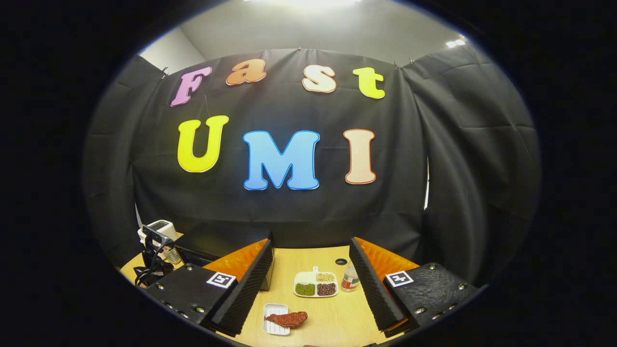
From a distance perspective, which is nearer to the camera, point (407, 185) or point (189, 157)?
point (189, 157)

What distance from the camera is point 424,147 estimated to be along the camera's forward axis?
715mm

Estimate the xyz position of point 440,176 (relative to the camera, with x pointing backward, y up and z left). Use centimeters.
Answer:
(-61.1, 0.6, -70.5)

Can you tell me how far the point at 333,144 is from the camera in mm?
721

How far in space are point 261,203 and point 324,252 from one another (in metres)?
0.398

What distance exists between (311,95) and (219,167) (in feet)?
2.004

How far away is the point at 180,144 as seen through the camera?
1.909 ft

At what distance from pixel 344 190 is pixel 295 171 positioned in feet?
0.831

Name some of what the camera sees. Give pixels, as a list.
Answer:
- meat (288, 318)

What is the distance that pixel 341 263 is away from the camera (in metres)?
0.549

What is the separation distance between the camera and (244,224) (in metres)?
0.663

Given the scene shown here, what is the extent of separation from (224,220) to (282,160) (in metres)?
0.438

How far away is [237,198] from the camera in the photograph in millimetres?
656

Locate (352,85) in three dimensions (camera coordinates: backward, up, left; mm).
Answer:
(-732, 607, -251)

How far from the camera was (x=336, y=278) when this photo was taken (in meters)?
0.449

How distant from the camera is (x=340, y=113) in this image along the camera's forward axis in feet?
2.371
